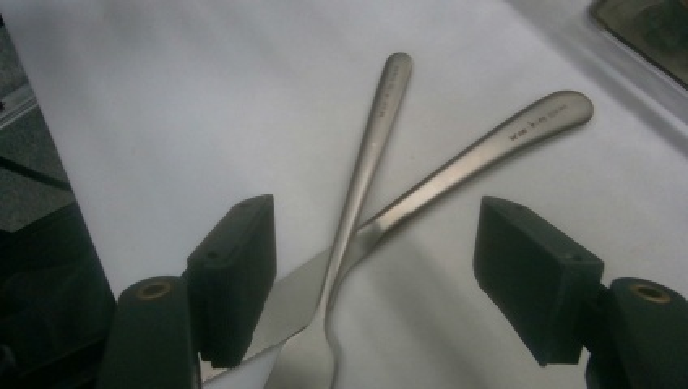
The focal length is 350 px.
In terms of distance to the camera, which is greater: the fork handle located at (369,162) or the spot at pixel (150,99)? The spot at pixel (150,99).
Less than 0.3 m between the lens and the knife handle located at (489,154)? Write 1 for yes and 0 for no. 1
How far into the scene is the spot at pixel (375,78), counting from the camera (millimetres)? 171 mm.
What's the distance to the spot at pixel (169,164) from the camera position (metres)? 0.171 m.
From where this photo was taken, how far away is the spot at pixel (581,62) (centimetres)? 16.0 cm.
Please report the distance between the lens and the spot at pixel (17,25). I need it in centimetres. 21.3 cm.
